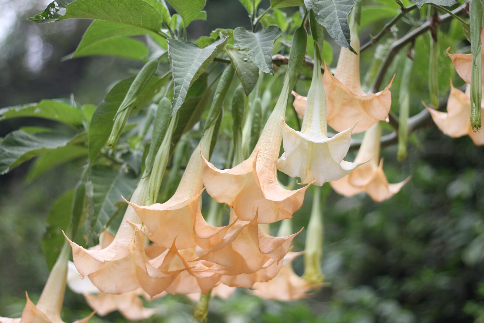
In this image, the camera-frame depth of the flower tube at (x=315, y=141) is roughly 648 mm.
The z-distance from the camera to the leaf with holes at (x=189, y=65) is 699 mm.
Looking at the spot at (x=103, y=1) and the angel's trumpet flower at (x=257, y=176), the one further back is the spot at (x=103, y=1).
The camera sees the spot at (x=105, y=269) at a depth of 688 mm.
